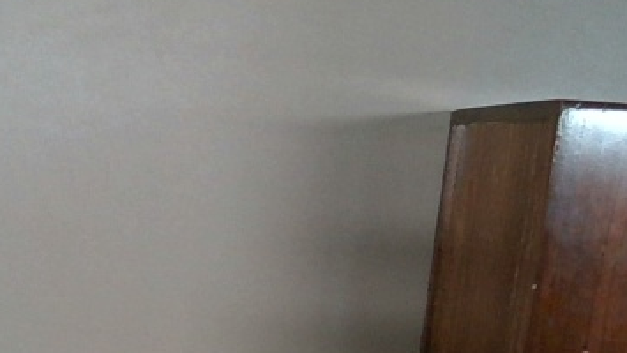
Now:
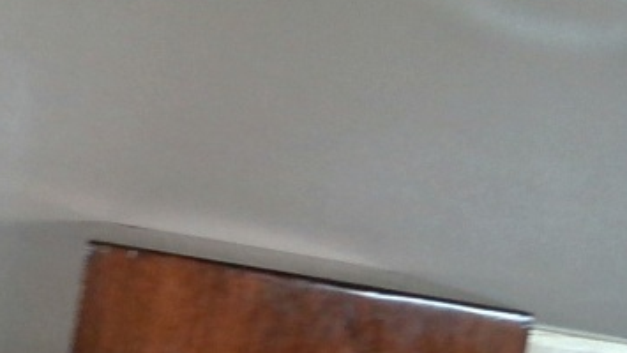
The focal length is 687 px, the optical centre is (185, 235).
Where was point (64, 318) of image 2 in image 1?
[415, 206]
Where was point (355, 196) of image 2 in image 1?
out of view
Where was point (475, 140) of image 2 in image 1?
out of view
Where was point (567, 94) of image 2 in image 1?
out of view
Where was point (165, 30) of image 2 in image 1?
out of view
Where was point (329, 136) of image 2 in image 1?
out of view
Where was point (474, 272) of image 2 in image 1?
out of view
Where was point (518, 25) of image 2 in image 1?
out of view
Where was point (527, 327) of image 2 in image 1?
out of view
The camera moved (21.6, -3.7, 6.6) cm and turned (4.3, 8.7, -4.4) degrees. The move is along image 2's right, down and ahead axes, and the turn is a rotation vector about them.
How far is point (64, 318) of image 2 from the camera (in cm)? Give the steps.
Match in image 1: (415, 206)
Lens distortion: small
Corrected for the turn = (415, 206) rotated by (-4.3, -8.7, 4.4) degrees = (303, 271)
Disparity in x = 303 - 64 = 239 px
Pixels from centre = 303 - 185 = 118 px
Depth = (focal length * move right - pixels from centre * move ahead) / disparity = (687 * 21.6 - 118 * 6.6) / 239 = (14839.2 - 778.8) / 239 = 14060.4 / 239 = 58.8 cm
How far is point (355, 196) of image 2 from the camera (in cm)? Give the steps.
Match in image 1: out of view, so can't triangulate
Depth: about 59.7 cm
